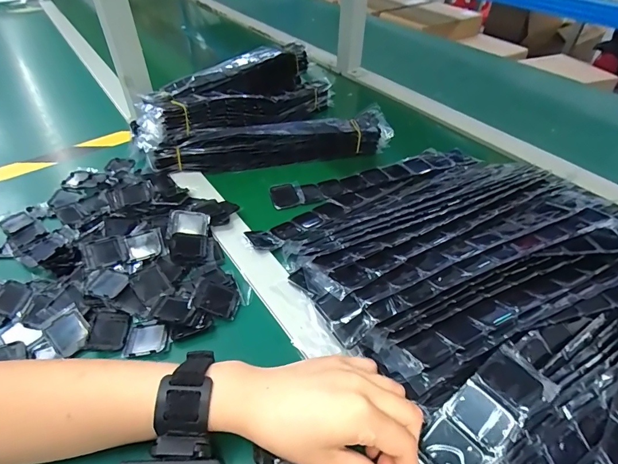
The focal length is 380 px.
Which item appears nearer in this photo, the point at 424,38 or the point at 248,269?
the point at 248,269

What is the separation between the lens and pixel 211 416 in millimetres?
246

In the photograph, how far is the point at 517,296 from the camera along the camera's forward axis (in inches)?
13.47

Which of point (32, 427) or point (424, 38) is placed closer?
point (32, 427)

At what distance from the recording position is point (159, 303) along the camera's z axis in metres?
0.356

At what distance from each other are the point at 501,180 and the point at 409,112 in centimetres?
28.2

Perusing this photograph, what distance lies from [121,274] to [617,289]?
18.49 inches

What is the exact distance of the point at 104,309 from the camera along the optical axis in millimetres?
358

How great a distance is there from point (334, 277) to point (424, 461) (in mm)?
154

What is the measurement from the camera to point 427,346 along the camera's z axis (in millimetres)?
304

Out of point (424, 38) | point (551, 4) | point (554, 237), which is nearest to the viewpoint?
point (554, 237)

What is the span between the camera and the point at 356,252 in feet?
1.194

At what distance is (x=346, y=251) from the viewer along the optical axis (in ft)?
1.201

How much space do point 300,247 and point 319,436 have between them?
18.0cm

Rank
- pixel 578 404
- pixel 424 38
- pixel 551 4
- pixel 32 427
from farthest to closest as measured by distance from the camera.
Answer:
pixel 551 4, pixel 424 38, pixel 578 404, pixel 32 427

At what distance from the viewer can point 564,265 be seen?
368mm

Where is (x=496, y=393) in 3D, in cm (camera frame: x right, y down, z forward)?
(13.5, 11.6, 27.8)

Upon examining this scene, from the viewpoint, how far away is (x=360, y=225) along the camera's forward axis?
0.397 metres

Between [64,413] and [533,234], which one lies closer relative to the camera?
[64,413]

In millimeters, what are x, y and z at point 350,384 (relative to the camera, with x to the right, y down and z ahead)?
(27, 101, 251)

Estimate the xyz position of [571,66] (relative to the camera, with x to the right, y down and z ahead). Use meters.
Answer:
(1.005, -0.633, 1.486)

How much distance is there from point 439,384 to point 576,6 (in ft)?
4.653

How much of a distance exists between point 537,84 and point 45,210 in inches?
35.05
